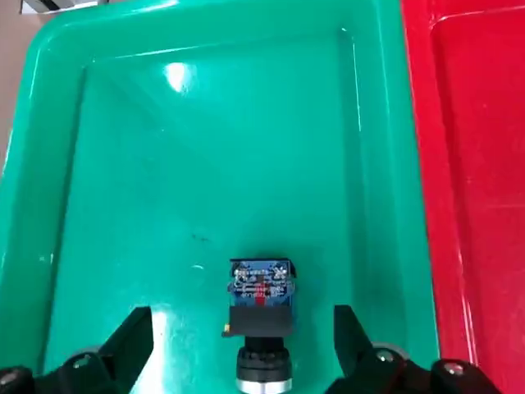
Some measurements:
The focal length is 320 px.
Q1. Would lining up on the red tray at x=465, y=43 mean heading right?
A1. Yep

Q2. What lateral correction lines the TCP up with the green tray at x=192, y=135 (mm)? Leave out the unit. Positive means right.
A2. -43

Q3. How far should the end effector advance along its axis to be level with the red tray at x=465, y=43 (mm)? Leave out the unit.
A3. 68

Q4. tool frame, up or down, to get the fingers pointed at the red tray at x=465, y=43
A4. up

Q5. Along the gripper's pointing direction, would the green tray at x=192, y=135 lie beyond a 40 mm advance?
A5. Yep

